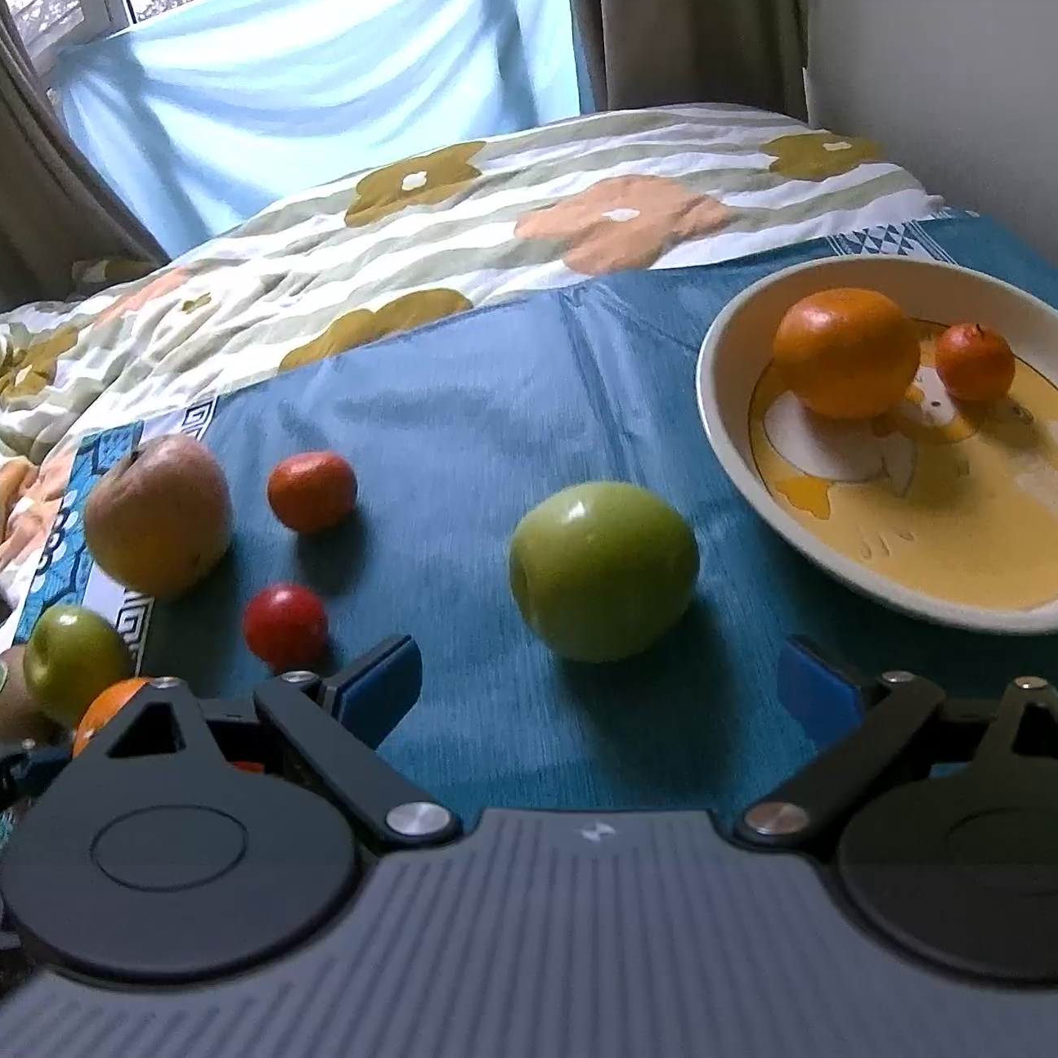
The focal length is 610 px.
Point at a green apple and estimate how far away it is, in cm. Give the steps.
Position in the image: (602, 558)
Edge pixels: (536, 633), (666, 503)
Apparent size = sqrt((666 - 536)**2 + (633 - 503)**2) = 184 px
Physical size ~ 5.2 cm
Distance = focal length * physical size / apparent size = 610 * 5.2 / 184 = 17.2 cm
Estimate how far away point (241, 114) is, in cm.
108.4
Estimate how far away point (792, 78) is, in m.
1.121
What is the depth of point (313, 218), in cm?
98.2
